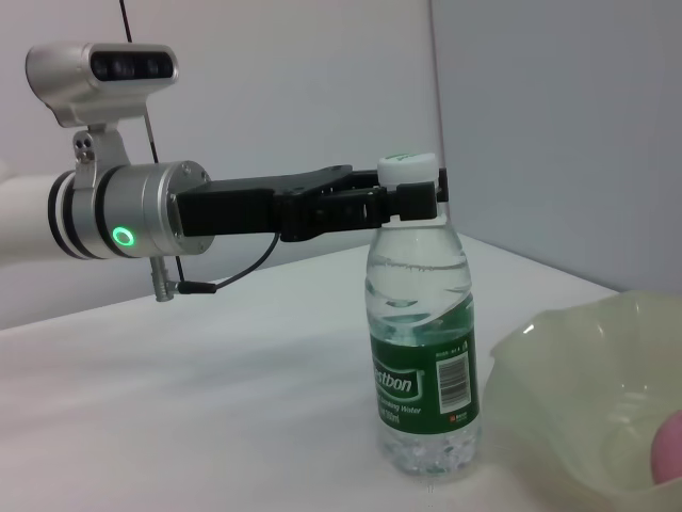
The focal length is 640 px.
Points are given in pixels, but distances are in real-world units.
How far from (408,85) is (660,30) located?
1.153 feet

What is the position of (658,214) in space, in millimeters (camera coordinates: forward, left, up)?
(544, -259, 36)

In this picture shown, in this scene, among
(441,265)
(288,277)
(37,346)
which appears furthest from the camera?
(288,277)

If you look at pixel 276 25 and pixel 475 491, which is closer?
pixel 475 491

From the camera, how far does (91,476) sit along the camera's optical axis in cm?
41.2

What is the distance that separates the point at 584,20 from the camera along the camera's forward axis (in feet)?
1.860

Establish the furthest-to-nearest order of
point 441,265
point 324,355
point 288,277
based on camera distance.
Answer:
point 288,277
point 324,355
point 441,265

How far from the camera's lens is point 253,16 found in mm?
736

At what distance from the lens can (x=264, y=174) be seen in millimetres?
791

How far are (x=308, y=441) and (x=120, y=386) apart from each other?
19.1 cm

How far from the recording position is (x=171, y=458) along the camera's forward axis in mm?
422

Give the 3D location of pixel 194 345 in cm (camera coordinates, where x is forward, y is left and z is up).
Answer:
(59.2, 14.1, -8.0)

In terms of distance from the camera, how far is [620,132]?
56.0 cm

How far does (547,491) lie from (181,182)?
0.874 ft

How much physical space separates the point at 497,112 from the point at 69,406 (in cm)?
51.2

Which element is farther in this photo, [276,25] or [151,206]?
[276,25]

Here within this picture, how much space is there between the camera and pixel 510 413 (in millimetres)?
354

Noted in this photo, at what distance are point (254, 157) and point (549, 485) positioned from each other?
540 millimetres

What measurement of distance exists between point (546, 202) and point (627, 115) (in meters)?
0.141

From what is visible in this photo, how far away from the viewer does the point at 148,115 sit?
73.9 centimetres

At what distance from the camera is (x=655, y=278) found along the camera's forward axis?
0.563 metres

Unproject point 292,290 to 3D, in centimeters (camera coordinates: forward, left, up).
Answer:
(70.3, 6.1, -3.6)

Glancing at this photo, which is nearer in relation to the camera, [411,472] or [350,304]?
[411,472]
